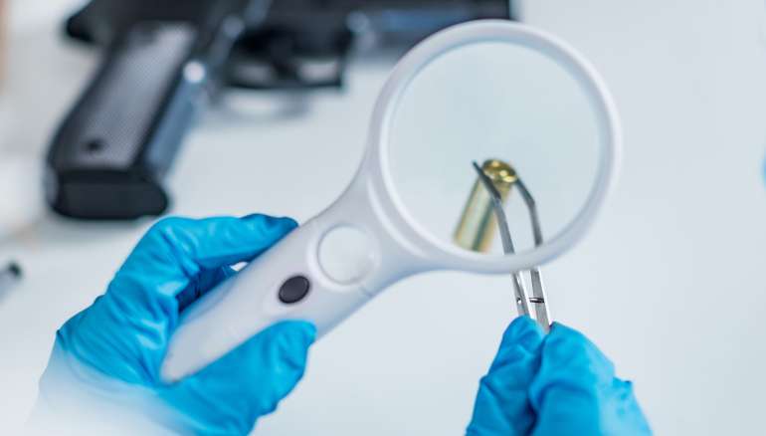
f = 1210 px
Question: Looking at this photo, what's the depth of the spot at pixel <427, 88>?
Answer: Roughly 41.8 cm.

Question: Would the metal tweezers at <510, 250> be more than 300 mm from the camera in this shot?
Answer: Yep.

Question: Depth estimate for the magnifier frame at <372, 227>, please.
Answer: Roughly 40.6 cm.

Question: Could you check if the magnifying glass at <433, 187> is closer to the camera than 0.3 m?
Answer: Nope.

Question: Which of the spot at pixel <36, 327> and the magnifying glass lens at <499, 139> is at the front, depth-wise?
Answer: The magnifying glass lens at <499, 139>.

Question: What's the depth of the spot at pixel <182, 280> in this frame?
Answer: Roughly 44.4 cm.

